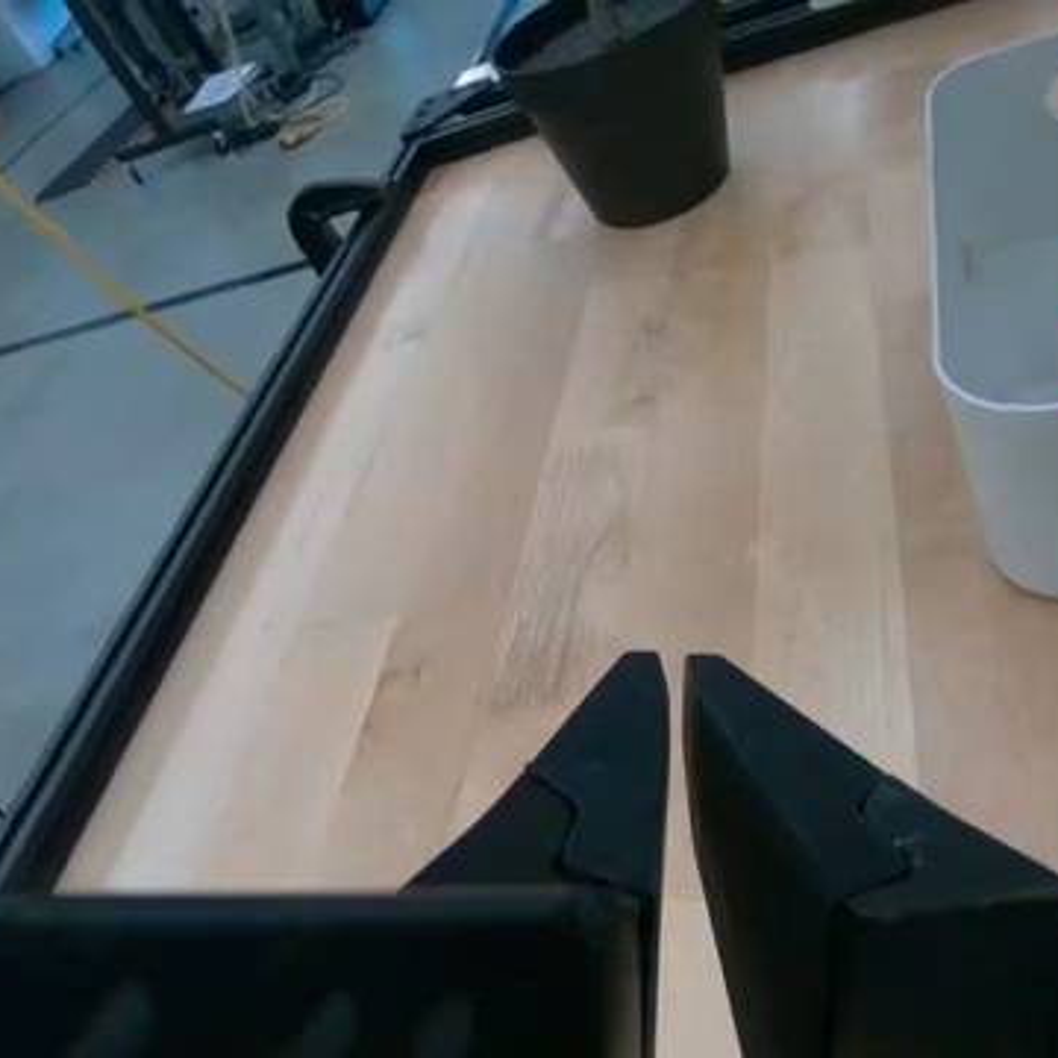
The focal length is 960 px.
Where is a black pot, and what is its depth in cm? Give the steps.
Pixel: (621, 101)
Edge pixels: (527, 113), (724, 113)
Apparent size = 724 - 527 = 197 px
True size ≈ 10.0 cm
Distance from the camera = focal length * true size / apparent size = 960 * 10.0 / 197 = 48.7 cm
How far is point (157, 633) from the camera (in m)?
0.410
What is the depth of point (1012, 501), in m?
0.247
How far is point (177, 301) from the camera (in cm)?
300.7
